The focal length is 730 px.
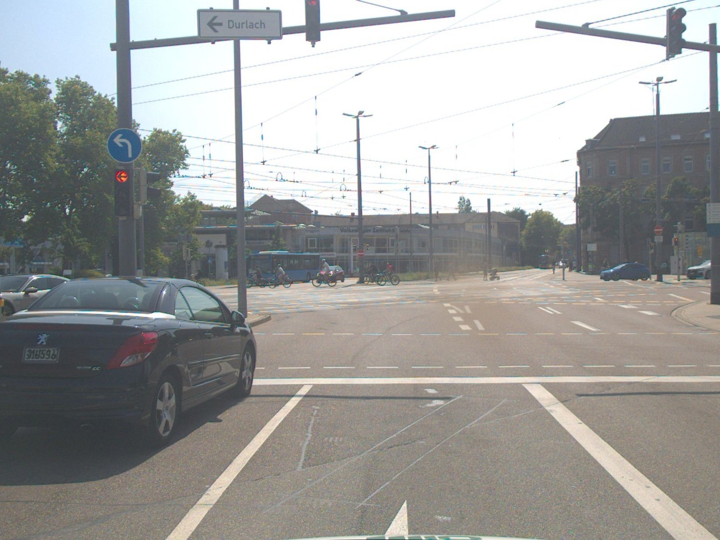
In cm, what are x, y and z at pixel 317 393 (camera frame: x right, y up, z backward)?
(-51, -144, -893)

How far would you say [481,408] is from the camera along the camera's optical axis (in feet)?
26.1

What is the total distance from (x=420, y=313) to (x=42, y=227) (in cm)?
5559

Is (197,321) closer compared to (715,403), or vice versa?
(197,321)

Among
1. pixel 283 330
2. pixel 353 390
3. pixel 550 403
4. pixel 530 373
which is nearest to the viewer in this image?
pixel 550 403

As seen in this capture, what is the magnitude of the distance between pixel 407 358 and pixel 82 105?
70.4 meters

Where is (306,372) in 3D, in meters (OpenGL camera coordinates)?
(-0.79, -1.44, -10.74)

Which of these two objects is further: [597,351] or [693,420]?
[597,351]

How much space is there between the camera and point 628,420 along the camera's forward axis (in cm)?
736

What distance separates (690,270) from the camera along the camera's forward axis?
61778 mm

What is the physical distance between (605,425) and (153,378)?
14.1 ft

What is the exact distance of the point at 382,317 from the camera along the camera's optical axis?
22.7 meters

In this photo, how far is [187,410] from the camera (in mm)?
6713

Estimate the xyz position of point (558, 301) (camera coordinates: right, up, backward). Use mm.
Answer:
(8171, -1241, -29724)

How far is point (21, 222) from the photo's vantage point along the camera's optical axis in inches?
3140

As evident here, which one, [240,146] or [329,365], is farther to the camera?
[240,146]

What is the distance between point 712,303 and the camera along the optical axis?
27.2 meters

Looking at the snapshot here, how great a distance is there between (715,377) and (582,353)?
2974mm

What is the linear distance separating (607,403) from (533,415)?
1.28m

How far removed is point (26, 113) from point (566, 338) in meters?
57.0

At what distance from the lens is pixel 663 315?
76.8 feet

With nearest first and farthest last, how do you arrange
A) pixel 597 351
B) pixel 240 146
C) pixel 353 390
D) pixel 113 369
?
pixel 113 369, pixel 353 390, pixel 597 351, pixel 240 146

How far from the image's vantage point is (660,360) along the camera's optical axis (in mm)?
12265
